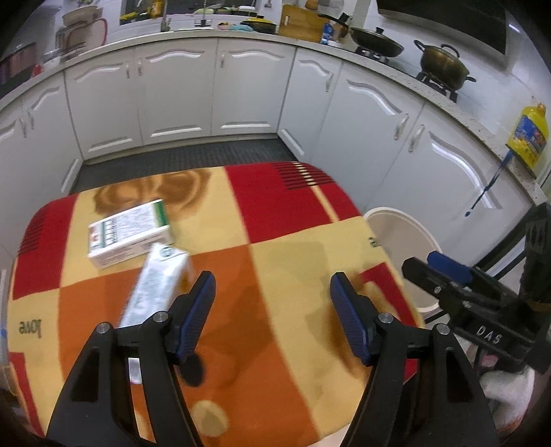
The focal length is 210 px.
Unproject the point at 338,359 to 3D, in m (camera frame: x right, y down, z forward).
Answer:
(0.066, 0.136, 0.175)

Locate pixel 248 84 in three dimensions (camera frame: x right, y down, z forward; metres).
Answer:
(-0.142, -0.842, 1.066)

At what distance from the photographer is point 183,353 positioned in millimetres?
63

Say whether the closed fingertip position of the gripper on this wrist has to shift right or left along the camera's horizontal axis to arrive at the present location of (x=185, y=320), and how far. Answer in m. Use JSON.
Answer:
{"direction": "left", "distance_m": 0.035}

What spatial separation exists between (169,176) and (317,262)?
25.1cm

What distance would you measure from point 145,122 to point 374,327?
138.4 cm

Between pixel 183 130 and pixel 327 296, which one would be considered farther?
pixel 183 130

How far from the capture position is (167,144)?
46.43 inches

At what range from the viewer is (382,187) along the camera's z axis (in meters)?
0.711

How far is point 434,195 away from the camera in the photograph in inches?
19.98

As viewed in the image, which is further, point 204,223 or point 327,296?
point 204,223

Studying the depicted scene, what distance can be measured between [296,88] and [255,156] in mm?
503

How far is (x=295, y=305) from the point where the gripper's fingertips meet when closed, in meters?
0.096

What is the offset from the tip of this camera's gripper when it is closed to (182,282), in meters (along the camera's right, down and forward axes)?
(-0.077, 0.014, 0.034)

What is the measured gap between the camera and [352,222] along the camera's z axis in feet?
0.991

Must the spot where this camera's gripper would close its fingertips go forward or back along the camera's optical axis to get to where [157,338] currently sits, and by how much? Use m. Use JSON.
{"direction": "back", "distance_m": 0.070}

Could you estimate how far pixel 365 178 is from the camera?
0.782 m

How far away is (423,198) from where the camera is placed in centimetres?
55.0

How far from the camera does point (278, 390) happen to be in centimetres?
15.0

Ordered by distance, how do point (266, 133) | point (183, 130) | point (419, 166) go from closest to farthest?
1. point (419, 166)
2. point (183, 130)
3. point (266, 133)

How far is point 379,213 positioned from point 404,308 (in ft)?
0.914

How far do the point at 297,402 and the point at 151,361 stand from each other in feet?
0.533

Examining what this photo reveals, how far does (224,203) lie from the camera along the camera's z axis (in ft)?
0.923

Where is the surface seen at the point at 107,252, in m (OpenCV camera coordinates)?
(-0.175, 0.030, 0.174)

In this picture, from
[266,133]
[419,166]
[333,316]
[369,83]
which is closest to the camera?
[333,316]

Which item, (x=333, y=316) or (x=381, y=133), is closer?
(x=333, y=316)

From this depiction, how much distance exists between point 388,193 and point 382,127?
0.805 feet
